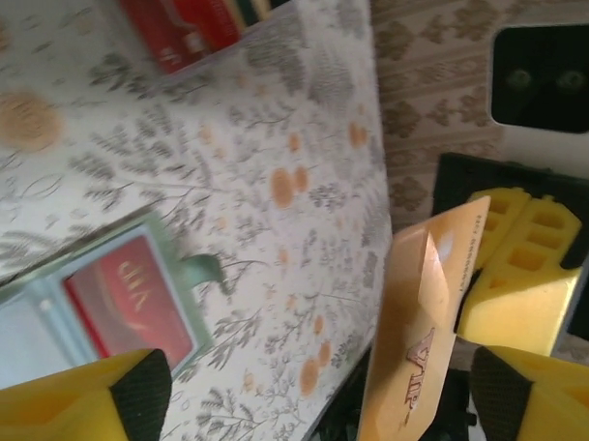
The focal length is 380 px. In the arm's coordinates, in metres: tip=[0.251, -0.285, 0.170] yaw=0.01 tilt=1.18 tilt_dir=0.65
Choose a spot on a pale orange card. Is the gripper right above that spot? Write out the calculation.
Pale orange card: at (430, 262)
Going straight down, the gripper lands at: (320, 364)
Error right in the picture ≈ 0.007 m
Error up in the picture ≈ 0.025 m
Picture right, in the arm's axes = (cos(yaw), sin(yaw)) = (cos(0.01), sin(0.01)) = (1.000, 0.010)
Picture up, in the arm's axes = (-sin(yaw), cos(yaw)) = (-0.010, 1.000)
Move = error right · picture right + error up · picture up = 0.007 · (1.000, 0.010) + 0.025 · (-0.010, 1.000) = (0.007, 0.025) m
Goal = tip + move = (0.251, -0.285) + (0.007, 0.025) = (0.258, -0.260) m
Length of the move = √(0.007² + 0.025²) = 0.026 m
Lined up (within 0.02 m)? 0.026 ≥ 0.02, so no
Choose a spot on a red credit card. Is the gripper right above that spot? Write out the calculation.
Red credit card: at (121, 296)
Going straight down, the gripper lands at: (320, 364)
Error right in the picture ≈ 0.048 m (measured parallel to the ground, though from here the point appears left of the landing spot)
Error up in the picture ≈ 0.014 m
Picture right, in the arm's axes = (cos(yaw), sin(yaw)) = (cos(0.01), sin(0.01)) = (1.000, 0.010)
Picture up, in the arm's axes = (-sin(yaw), cos(yaw)) = (-0.010, 1.000)
Move = error right · picture right + error up · picture up = 0.048 · (1.000, 0.010) + 0.014 · (-0.010, 1.000) = (0.048, 0.014) m
Goal = tip + move = (0.251, -0.285) + (0.048, 0.014) = (0.299, -0.271) m
Length of the move = √(0.048² + 0.014²) = 0.050 m
Lined up (within 0.02 m)? 0.050 ≥ 0.02, so no
